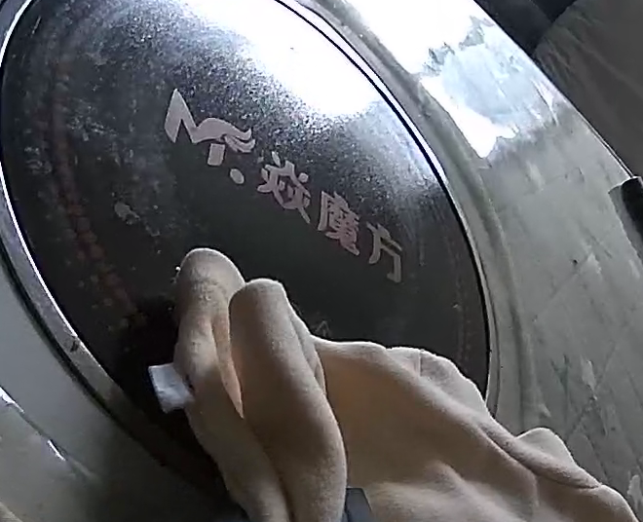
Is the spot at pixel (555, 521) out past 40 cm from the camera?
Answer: No
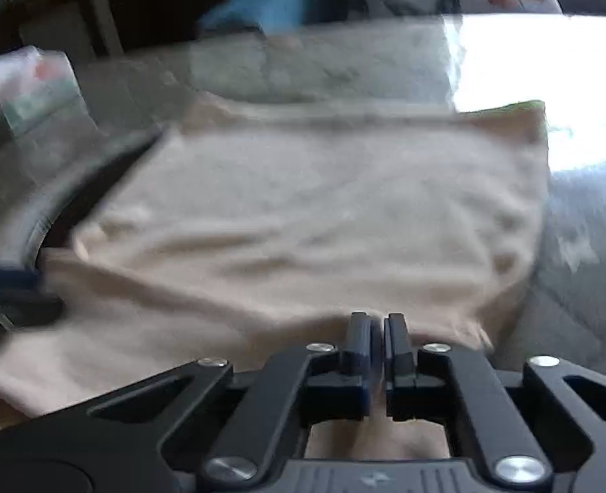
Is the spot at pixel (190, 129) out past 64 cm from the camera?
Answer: No
